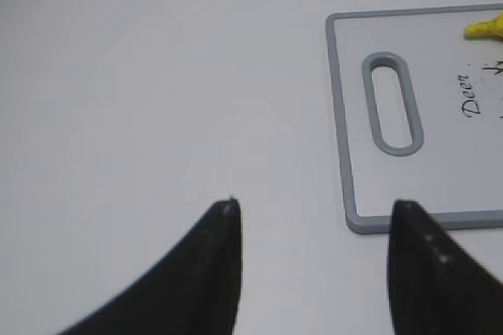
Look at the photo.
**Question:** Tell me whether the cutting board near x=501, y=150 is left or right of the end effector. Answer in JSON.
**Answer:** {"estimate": "right"}

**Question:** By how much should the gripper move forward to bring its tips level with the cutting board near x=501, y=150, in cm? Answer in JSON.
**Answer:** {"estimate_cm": 26.6}

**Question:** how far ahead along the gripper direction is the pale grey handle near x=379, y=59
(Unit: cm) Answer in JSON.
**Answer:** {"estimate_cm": 35.8}

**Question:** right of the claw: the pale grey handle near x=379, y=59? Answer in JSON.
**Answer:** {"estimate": true}

